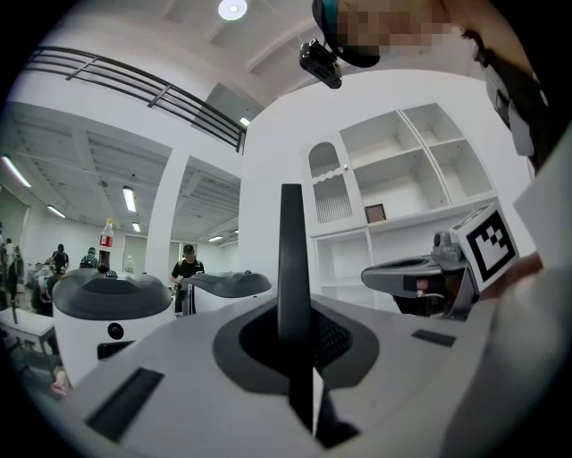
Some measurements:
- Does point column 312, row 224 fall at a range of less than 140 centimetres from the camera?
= yes
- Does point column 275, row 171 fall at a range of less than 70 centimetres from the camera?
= no
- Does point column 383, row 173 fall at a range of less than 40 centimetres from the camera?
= no
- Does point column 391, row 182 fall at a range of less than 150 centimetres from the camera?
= yes
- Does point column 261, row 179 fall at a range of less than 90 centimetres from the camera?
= no
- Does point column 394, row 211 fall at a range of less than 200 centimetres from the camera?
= yes
